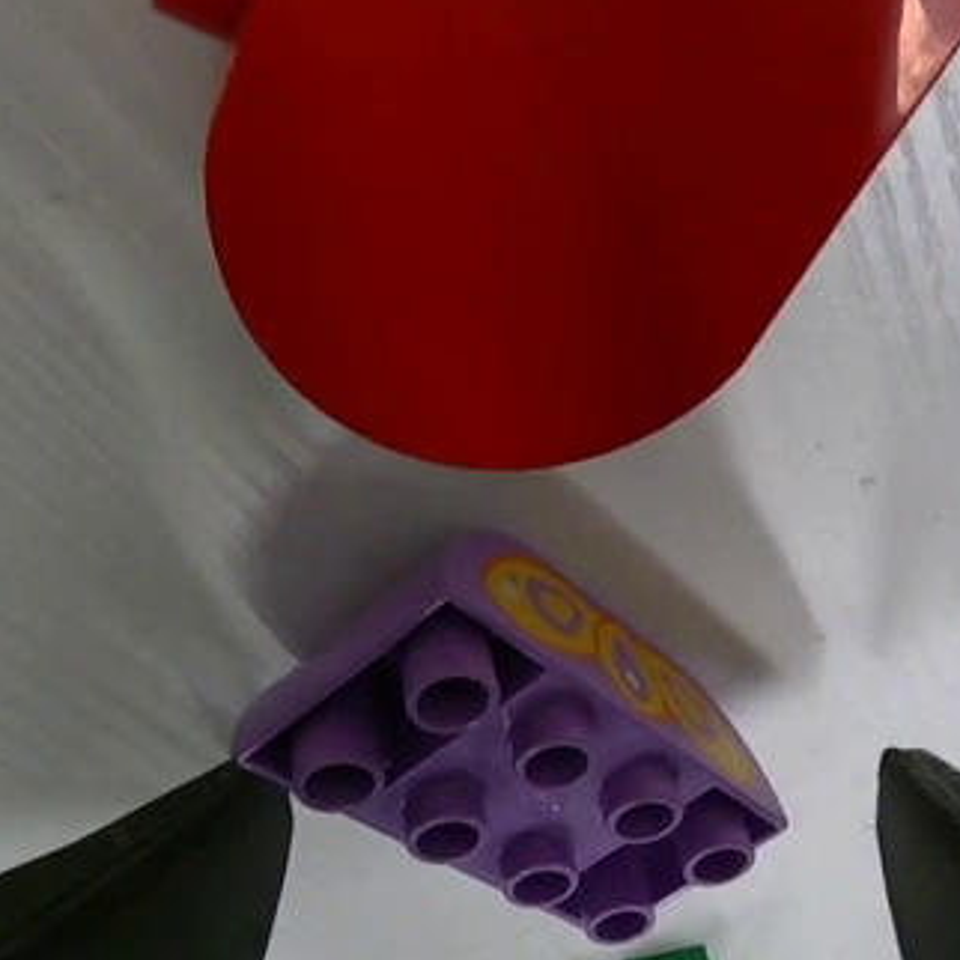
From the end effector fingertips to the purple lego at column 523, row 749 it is 2.9 cm.
